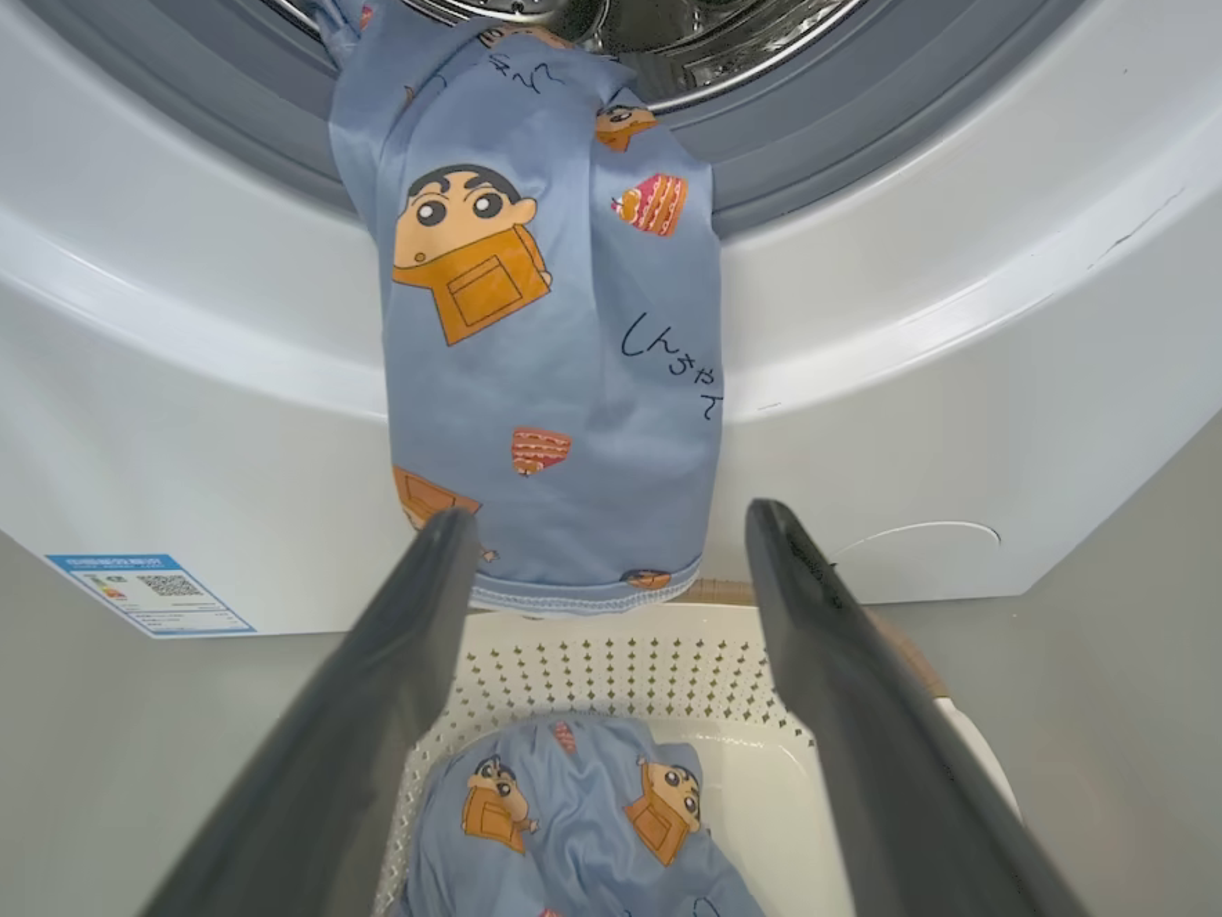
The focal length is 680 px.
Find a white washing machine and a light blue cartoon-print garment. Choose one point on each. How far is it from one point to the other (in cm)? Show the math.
White washing machine: at (1072, 137), depth ~ 20.7 cm
Light blue cartoon-print garment: at (531, 195), depth ~ 19.9 cm
Offset across the image ~ 16.7 cm
Depth offset = 20.7 - 19.9 = 0.8 cm
Distance = sqrt(offset across the image**2 + depth offset**2) = sqrt(16.7**2 + 0.8**2) = 16.7 cm
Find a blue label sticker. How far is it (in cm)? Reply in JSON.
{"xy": [144, 582], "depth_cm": 35.3}
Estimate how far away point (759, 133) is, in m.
0.21
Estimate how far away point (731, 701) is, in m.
0.40
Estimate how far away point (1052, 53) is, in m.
0.19
